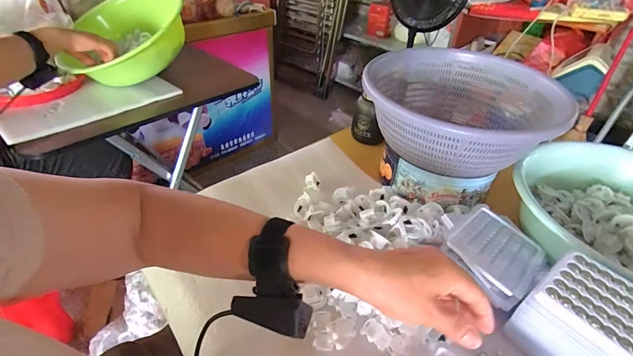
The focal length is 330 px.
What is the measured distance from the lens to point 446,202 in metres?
0.51

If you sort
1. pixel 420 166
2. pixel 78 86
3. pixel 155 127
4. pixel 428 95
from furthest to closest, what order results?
pixel 155 127
pixel 78 86
pixel 428 95
pixel 420 166

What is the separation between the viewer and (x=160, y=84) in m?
0.88

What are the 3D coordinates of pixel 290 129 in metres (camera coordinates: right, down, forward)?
(-0.170, -0.321, 2.170)

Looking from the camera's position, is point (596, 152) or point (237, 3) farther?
point (237, 3)

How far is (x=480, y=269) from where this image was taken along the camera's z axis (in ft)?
1.22

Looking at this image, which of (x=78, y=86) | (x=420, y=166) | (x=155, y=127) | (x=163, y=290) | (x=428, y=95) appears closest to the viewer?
(x=163, y=290)

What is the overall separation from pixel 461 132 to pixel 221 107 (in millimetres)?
1391

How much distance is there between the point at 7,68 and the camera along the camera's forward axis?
60.2 centimetres

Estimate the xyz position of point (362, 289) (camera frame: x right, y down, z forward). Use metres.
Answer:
(0.037, 0.090, 0.265)

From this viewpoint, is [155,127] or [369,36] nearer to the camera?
[155,127]

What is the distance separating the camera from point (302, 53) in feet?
7.58

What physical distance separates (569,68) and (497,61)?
896 millimetres

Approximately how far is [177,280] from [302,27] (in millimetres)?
2272

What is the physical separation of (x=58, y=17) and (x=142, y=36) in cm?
20.8

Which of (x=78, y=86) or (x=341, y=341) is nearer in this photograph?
(x=341, y=341)

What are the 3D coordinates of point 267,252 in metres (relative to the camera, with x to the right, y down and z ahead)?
(-0.042, 0.065, 0.287)

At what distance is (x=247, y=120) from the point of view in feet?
5.69

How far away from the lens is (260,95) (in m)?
1.71

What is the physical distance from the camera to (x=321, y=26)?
212.3 cm

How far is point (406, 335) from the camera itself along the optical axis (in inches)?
13.48

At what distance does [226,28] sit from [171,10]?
0.53m

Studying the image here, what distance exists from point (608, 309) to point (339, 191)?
12.96 inches
